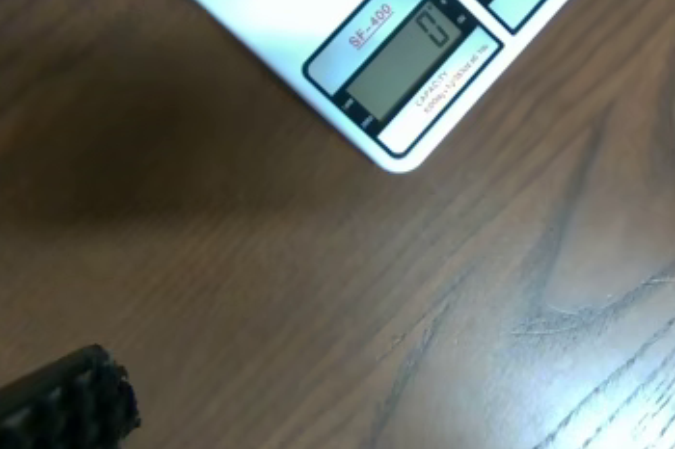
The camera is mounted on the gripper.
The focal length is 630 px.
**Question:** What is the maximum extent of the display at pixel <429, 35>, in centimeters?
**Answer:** Somewhere around 5.2 cm.

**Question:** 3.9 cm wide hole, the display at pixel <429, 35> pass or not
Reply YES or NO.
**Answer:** YES

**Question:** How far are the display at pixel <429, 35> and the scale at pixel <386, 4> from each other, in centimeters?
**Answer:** Estimated: 2.2 cm.

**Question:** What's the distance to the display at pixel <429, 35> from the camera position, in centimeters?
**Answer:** The camera is 26.3 cm from the display at pixel <429, 35>.

